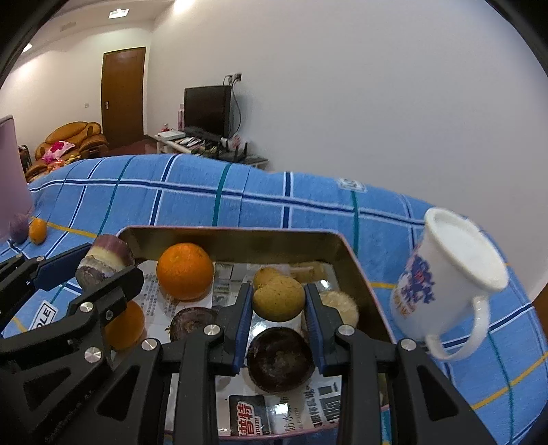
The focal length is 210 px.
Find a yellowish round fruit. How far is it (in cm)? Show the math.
Position in the image: (278, 297)
Edges: (259, 316), (300, 284)
Span in the image = √((300 − 259)² + (316 − 284)²) = 52 px
True span ≈ 2.8 cm
Depth = focal length × true span / span in the image = 210 × 2.8 / 52 = 11.3 cm
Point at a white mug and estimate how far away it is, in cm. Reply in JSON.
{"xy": [455, 274], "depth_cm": 10.1}
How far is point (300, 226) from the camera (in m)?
0.217
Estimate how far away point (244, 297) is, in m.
0.103
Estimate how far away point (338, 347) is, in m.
0.072
